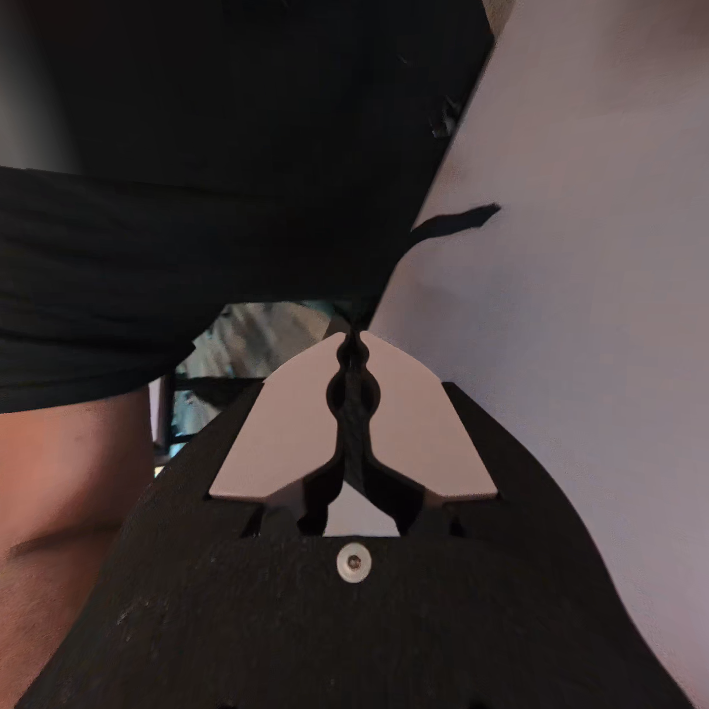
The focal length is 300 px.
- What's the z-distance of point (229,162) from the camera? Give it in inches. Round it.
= 8
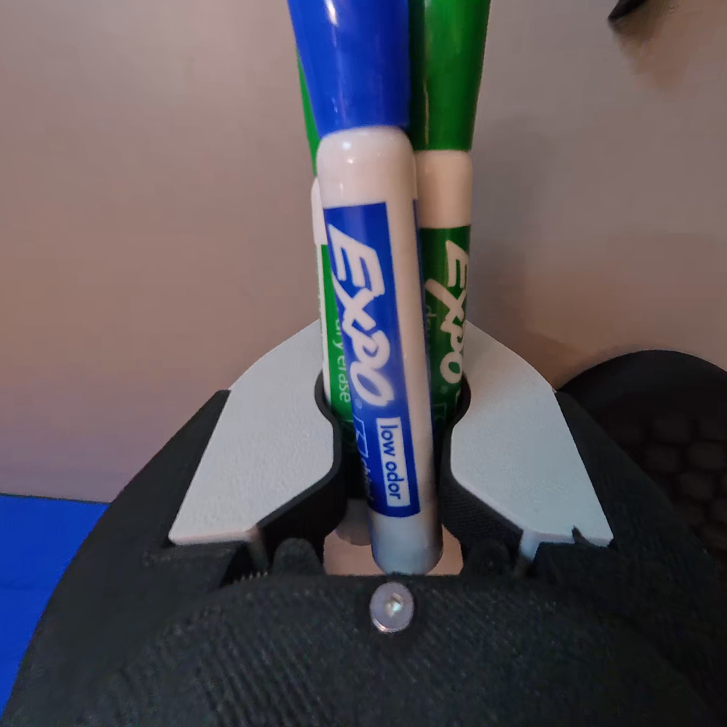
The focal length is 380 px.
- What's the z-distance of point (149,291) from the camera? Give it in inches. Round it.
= 6
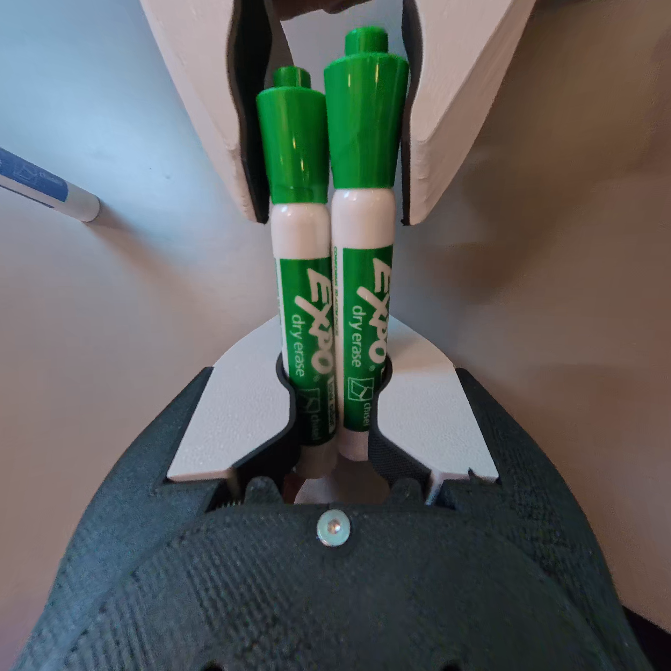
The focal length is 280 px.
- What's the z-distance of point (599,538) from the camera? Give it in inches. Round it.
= 5
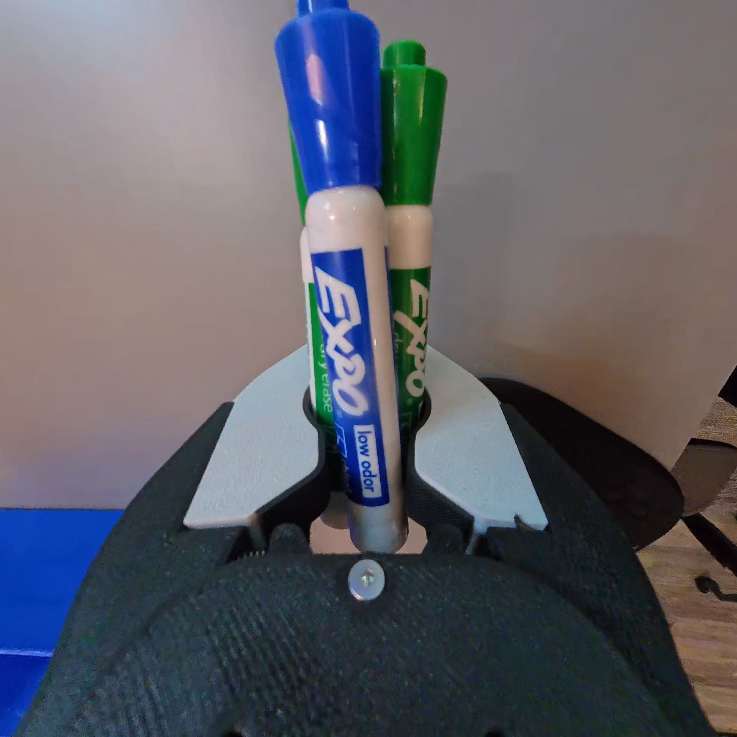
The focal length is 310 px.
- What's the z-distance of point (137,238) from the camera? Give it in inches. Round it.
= 6
